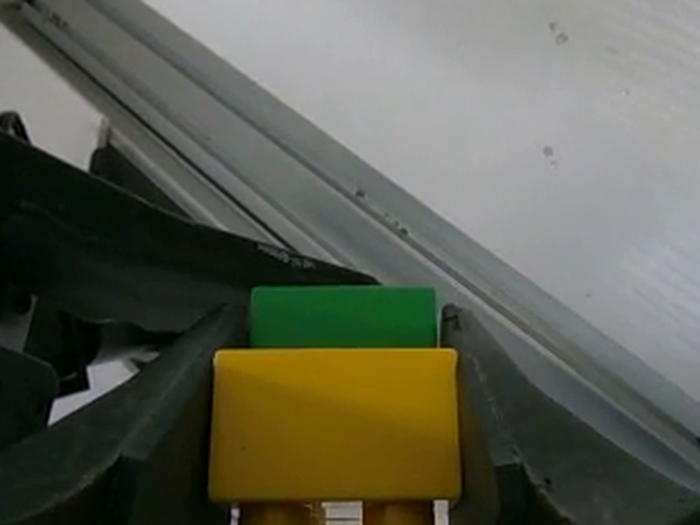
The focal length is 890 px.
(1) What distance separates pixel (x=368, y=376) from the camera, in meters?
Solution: 0.116 meters
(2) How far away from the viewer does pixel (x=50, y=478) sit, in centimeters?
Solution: 8.0 centimeters
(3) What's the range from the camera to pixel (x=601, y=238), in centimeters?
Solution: 29.6 centimeters
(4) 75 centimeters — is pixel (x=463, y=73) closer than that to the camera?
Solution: yep
